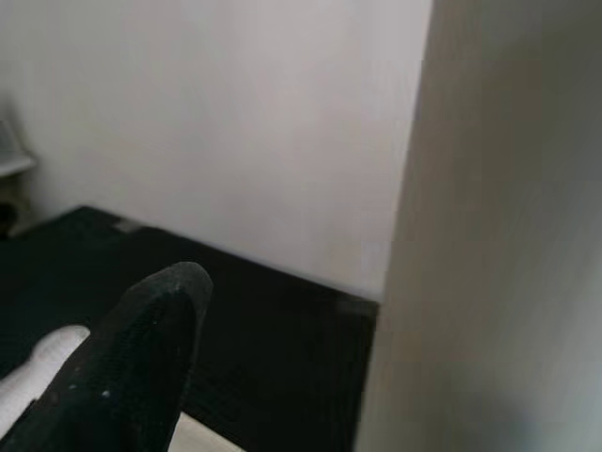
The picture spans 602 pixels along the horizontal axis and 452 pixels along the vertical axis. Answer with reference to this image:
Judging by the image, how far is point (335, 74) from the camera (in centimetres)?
40.5

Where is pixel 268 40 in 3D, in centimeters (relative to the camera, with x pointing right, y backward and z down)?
(-4.4, -42.4, -20.6)

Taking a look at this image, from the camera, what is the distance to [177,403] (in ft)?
0.25

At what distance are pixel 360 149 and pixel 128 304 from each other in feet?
1.23

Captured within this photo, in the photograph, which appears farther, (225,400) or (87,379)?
(225,400)

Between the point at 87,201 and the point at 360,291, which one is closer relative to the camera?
the point at 360,291

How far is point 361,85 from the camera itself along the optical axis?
1.295ft

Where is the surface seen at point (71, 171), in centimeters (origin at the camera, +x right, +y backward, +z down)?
(-48.7, -78.6, -11.5)

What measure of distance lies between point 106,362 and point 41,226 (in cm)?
89.7

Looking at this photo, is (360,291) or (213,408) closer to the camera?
(213,408)

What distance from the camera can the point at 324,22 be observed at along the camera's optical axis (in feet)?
1.26

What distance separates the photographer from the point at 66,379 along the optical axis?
0.06 meters

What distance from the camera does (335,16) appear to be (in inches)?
14.89

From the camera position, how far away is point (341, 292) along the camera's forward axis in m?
0.51

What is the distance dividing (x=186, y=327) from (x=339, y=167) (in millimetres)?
383

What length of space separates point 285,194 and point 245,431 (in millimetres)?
278

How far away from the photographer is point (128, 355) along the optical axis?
6.6cm

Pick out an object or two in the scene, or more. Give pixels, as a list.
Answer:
- leg (488, 234)
